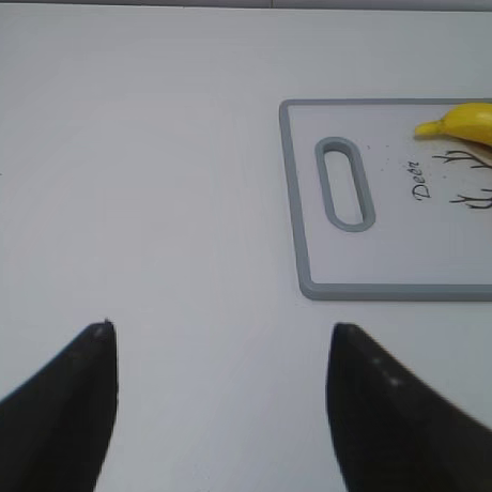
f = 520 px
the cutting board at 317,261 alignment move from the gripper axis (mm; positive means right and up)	77, -96
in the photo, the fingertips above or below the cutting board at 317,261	below
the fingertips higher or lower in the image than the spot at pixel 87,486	higher
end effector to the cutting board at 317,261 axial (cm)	26.7
